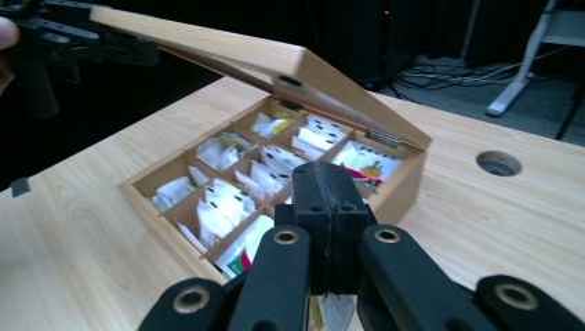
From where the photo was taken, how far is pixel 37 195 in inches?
17.24

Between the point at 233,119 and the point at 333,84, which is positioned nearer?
the point at 333,84

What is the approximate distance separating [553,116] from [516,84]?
0.275 metres

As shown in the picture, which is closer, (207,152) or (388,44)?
(207,152)

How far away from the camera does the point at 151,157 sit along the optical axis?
1.556ft

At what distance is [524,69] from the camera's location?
161.8 centimetres

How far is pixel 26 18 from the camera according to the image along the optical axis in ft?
0.758

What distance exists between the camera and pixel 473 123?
0.442 meters

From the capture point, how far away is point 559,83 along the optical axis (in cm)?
168.7

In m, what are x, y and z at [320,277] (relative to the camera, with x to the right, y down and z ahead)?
(0.008, 0.030, 0.080)

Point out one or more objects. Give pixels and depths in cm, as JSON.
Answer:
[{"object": "tea bag", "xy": [338, 309], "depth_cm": 8.6}]

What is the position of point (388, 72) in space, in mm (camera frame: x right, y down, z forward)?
(551, -532, 1711)

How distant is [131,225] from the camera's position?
0.370 m

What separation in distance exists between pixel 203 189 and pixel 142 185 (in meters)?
0.078

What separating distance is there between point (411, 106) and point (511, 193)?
0.688 ft

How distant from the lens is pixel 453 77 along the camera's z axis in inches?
73.63

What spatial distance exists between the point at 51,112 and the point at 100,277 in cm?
17.8

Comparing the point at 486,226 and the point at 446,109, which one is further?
the point at 446,109
